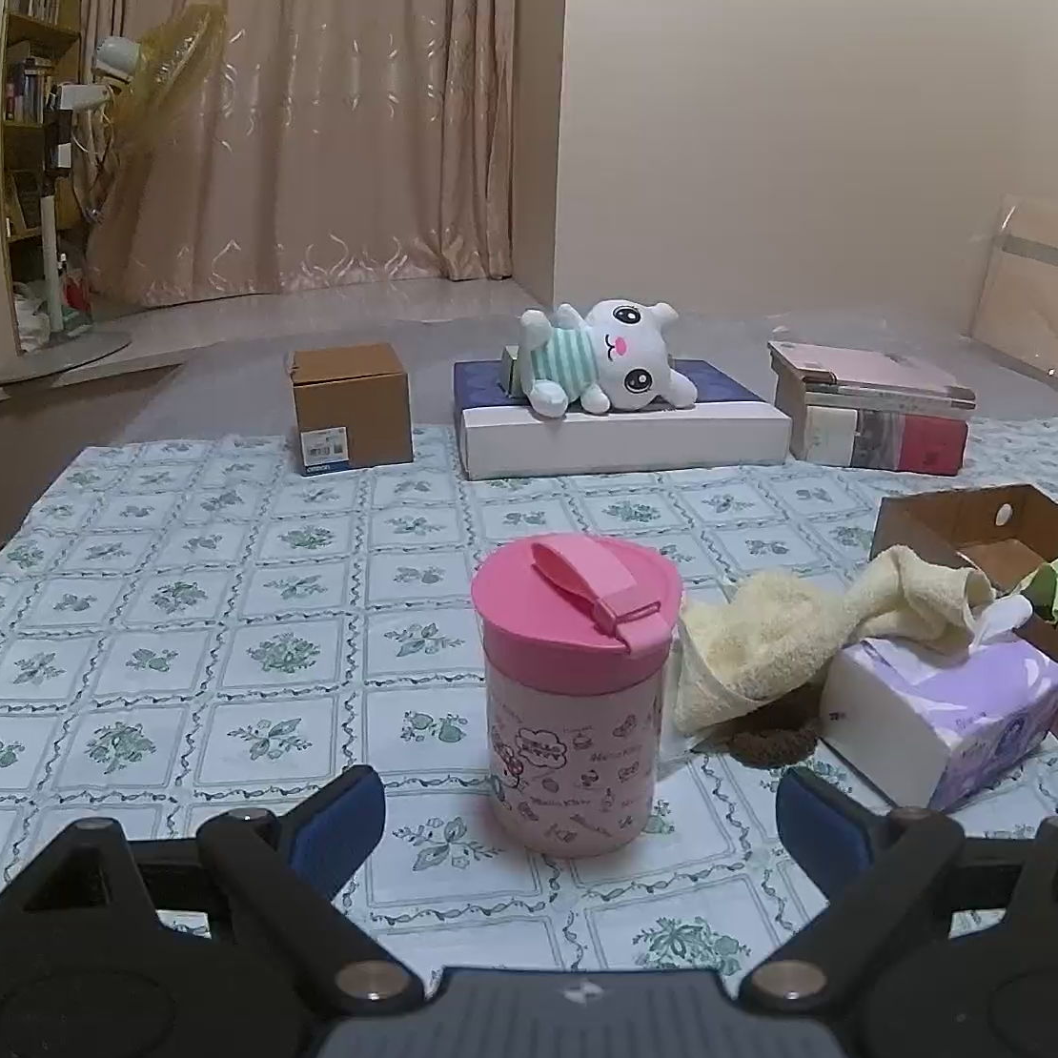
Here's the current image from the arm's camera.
> How wide is the white box near column 502, row 440 from the gripper's point of view (cm)?
6.0cm
> Report the depth value at the white box near column 502, row 440. I need it in cm.
68.6cm
> which is nearer, the green floral cloth near column 200, row 630 or the white bunny toy
The green floral cloth
